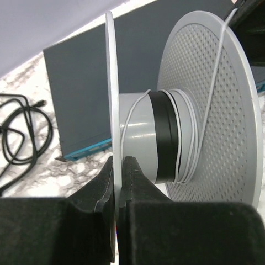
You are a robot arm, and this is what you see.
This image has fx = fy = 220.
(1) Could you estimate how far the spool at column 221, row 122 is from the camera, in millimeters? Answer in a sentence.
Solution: From the lens, the spool at column 221, row 122 is about 132 millimeters away.
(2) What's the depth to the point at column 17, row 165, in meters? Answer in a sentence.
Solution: Seen from the camera, the point at column 17, row 165 lies at a depth of 0.506 meters.
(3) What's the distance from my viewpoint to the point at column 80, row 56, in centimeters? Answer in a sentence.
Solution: From where the picture was taken, the point at column 80, row 56 is about 50.7 centimeters away.
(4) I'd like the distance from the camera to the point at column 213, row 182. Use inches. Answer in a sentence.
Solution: Seen from the camera, the point at column 213, row 182 lies at a depth of 5.5 inches.
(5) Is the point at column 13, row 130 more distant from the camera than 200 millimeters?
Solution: yes
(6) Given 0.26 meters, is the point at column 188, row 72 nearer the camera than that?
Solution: yes
